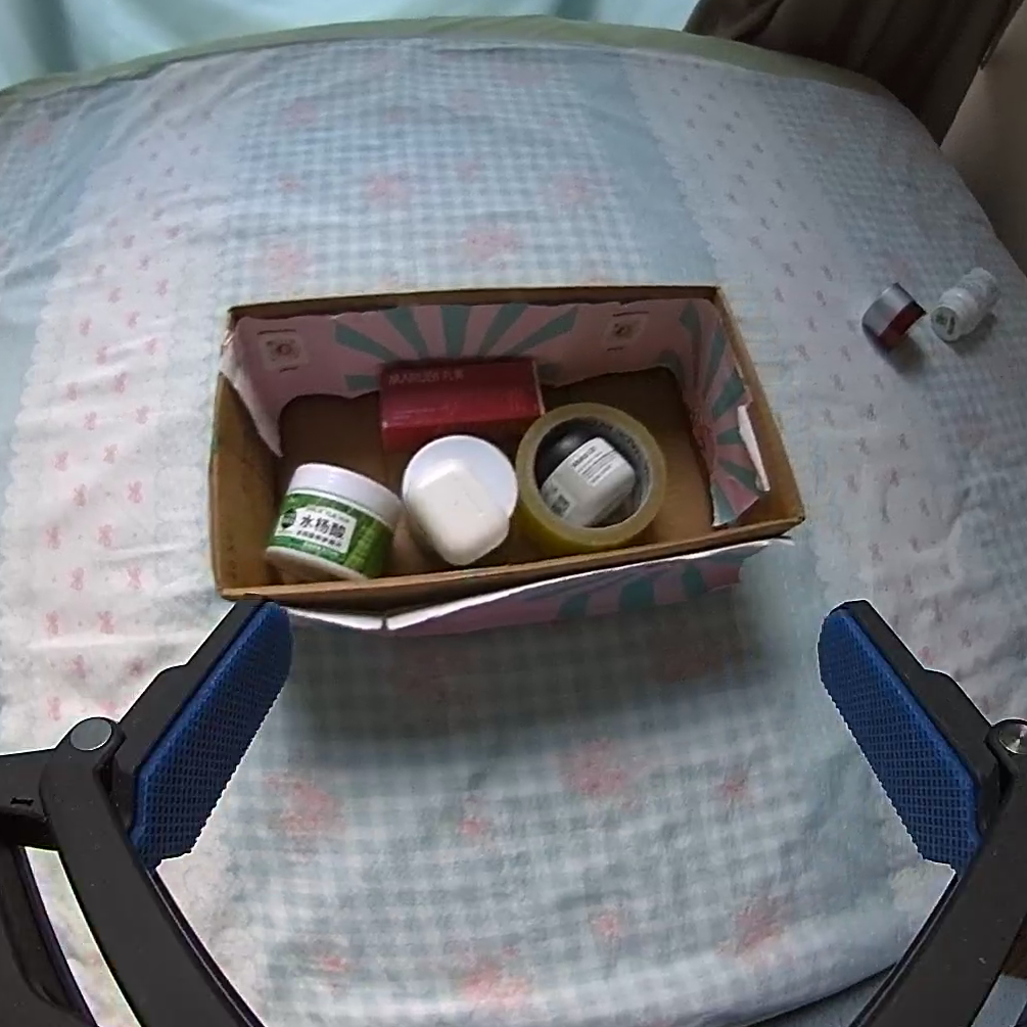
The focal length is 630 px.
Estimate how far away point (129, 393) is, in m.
0.395
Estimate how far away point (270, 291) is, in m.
0.456
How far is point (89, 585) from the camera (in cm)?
32.9
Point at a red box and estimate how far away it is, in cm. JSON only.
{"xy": [459, 403], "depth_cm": 39.9}
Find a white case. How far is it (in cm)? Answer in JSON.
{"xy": [457, 500], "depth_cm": 34.9}
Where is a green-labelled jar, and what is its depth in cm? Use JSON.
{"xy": [334, 522], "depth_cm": 31.9}
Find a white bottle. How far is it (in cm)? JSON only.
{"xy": [963, 306], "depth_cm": 53.8}
